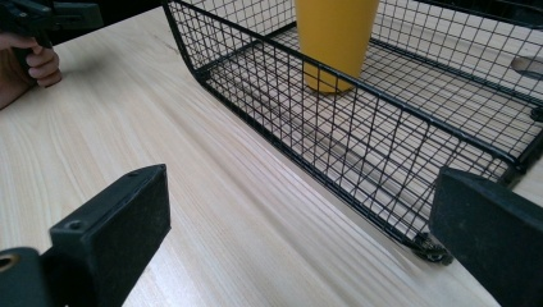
Report the depth value at the cup @ (336, 39). Roughly is fine. Tell me briefly.
Close to 24cm.
the camera and the point at (40, 82) more than 60cm apart? Write 1 for yes and 0 for no.
0
Depth-wise, which is further back, the point at (26, 50) or the point at (350, 211)? Tell me briefly.
That would be the point at (26, 50).
What depth would a depth sensor at the camera report for the point at (247, 124)? Roughly is fine. Tell me briefly.
That's 28cm.
Relative to the camera, is the point at (27, 111) farther off than the point at (263, 250)? Write 1 for yes and 0 for no.
1
How far off is the point at (236, 285) from whoever took this picture? Roughly is fine. Tell me briefly.
Close to 18cm.
